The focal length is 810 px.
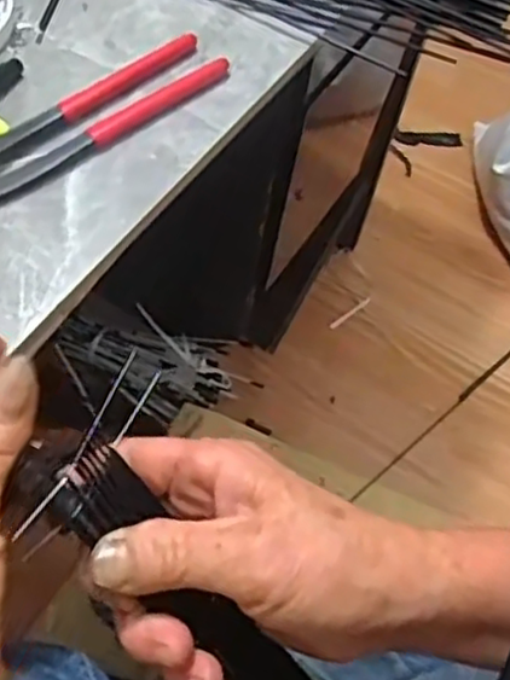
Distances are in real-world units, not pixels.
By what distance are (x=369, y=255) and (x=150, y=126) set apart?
98.8 cm

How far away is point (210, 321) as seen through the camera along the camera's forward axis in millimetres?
1130

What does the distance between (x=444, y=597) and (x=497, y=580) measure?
0.075 feet

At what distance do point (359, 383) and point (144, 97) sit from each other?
2.924 ft

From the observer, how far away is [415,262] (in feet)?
4.642

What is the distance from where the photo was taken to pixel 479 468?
1236 mm

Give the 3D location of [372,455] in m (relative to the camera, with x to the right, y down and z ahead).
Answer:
(0.175, 0.171, 1.223)

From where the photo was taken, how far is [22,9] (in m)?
0.483

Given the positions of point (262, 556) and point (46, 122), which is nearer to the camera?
point (262, 556)

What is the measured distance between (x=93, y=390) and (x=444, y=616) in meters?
0.943

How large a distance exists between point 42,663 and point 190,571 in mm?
271

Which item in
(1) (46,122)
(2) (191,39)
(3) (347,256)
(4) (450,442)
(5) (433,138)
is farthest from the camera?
(5) (433,138)

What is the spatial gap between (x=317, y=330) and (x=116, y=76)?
894 millimetres

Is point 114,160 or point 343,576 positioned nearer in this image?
point 343,576

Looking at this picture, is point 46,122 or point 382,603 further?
point 46,122

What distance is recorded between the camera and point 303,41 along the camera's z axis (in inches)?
19.53

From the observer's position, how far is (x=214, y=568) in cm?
27.8

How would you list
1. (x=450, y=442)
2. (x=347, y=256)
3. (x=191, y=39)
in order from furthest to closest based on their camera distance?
1. (x=347, y=256)
2. (x=450, y=442)
3. (x=191, y=39)

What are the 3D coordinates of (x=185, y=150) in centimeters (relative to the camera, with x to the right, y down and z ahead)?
(-3.8, -10.5, 43.8)

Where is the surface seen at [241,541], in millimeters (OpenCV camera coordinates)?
(-5, 68, 281)

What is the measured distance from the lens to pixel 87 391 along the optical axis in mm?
1173

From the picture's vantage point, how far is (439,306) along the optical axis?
4.560 ft

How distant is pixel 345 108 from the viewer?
58.64 inches
